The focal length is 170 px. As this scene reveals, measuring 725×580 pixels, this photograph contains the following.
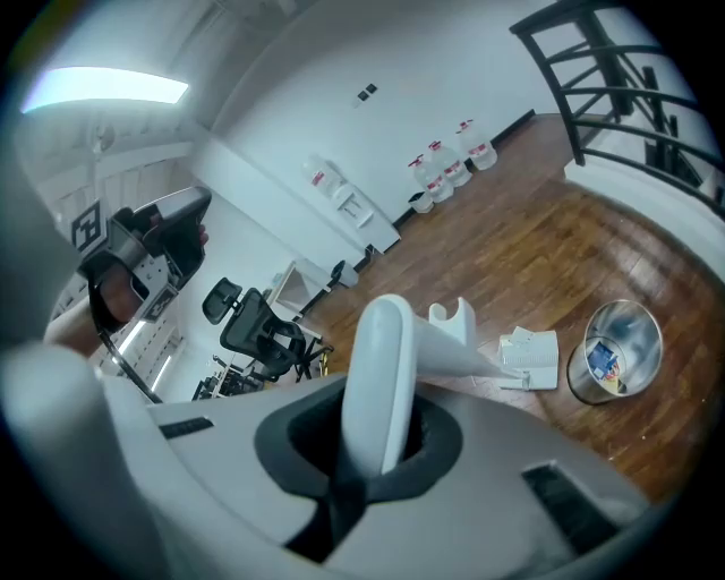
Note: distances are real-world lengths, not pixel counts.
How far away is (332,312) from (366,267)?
723 millimetres

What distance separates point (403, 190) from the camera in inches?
71.38

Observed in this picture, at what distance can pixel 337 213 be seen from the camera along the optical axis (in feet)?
6.355

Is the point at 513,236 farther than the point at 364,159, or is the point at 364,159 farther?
the point at 364,159

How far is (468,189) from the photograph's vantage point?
1.397 meters

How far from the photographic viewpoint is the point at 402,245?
5.814 feet

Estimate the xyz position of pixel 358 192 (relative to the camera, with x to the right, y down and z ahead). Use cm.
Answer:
(-5.3, -98.0, 164.7)

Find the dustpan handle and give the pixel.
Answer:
(382,340)

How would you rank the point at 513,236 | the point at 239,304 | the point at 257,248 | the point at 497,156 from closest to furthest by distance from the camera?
the point at 513,236, the point at 239,304, the point at 497,156, the point at 257,248

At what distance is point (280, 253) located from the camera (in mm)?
2285

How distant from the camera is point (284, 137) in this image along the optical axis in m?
1.380

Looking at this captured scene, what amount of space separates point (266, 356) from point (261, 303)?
0.433 m

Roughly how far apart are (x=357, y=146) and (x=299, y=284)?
2.097 m

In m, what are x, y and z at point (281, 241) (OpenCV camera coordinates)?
(-1.133, -0.607, 2.180)

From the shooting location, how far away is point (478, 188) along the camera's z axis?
1.288m

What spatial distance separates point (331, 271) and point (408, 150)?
1.742 meters

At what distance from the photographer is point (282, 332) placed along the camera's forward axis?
136.5cm

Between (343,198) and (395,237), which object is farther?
(395,237)
